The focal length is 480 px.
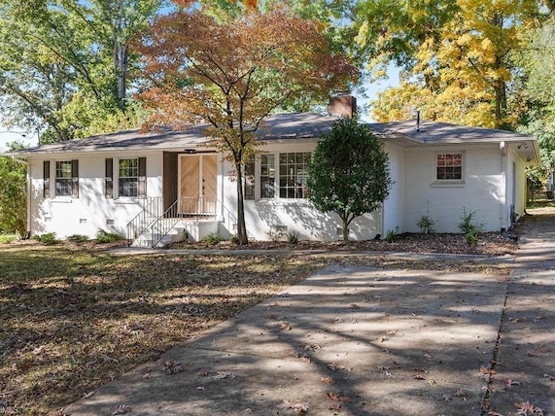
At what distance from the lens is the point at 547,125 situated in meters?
24.1

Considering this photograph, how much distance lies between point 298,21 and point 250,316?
767 centimetres

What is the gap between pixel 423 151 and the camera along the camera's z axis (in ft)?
46.6

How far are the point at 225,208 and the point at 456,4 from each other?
15.0 meters

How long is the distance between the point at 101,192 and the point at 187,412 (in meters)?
13.7

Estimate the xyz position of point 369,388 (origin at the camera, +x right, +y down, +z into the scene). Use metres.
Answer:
(0.68, 1.33, 3.52)

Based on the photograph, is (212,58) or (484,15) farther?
(484,15)

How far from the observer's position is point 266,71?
45.1ft

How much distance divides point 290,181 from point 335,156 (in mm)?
2302

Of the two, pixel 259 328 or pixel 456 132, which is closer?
pixel 259 328

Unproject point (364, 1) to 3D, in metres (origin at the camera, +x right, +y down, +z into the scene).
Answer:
(4.72, -11.28, 26.09)

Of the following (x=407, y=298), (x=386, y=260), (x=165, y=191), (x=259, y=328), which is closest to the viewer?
(x=259, y=328)

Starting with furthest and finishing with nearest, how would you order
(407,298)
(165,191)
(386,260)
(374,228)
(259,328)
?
(165,191) → (374,228) → (386,260) → (407,298) → (259,328)

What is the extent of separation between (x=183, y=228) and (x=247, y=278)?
6260 millimetres

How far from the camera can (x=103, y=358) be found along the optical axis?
4.36 m

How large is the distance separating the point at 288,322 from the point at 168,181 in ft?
34.5

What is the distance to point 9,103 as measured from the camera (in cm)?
3056

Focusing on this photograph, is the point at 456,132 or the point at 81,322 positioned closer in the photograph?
the point at 81,322

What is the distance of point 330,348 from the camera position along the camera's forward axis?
4453 millimetres

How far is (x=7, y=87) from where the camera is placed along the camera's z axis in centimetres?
2577

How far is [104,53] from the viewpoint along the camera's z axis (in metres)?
30.3

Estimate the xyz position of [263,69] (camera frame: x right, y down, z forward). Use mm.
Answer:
(-352, -3596, 12453)

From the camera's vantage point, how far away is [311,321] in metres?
5.43
